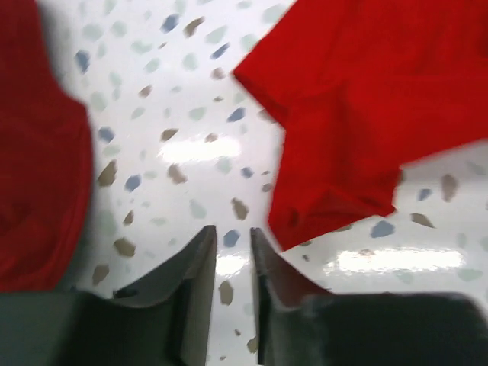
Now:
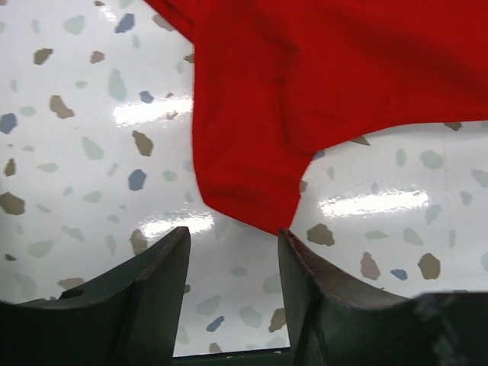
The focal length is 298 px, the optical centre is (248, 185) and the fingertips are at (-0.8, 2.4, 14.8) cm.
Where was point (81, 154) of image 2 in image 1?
[188, 213]
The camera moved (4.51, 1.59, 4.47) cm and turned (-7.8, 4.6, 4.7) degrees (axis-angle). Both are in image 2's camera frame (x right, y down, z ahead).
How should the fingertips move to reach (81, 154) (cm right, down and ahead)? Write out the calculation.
Match in image 1: (188, 213)
Lens distortion: small
Corrected for the turn = (188, 213) rotated by (7.8, -4.6, -4.7) degrees = (164, 178)
Parallax in x = 164 - 81 = 83 px
Pixels from centre = 164 - 248 = -84 px
Depth = (focal length · move right - pixels from centre · move ahead) / parallax = (298 · 4.51 - (-84) · 4.47) / 83 = (1343.98 - (-375.48)) / 83 = 1719.46 / 83 = 20.7 cm
Right of the camera = (x - centre x) · depth / focal length = (81 - 248) · 20.7 / 298 = -11.6 cm
Down from the camera = (y - centre y) · depth / focal length = (154 - 185) · 20.7 / 298 = -2.2 cm
Offset = (right, down, depth) - fingertips = (-11.6, -2.2, 20.7) - (-0.8, 2.4, 14.8) = (-10.8, -4.6, 5.9) cm
Between the fingers? no
